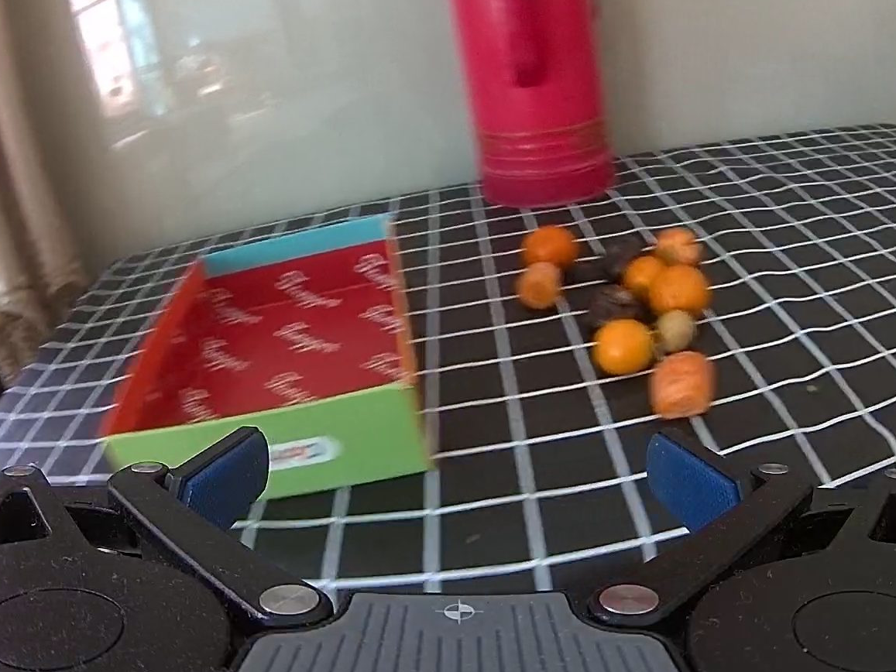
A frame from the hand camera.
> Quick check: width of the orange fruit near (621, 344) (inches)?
1.4 in, roughly.
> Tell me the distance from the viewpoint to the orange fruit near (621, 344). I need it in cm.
I'd say 31.3 cm.
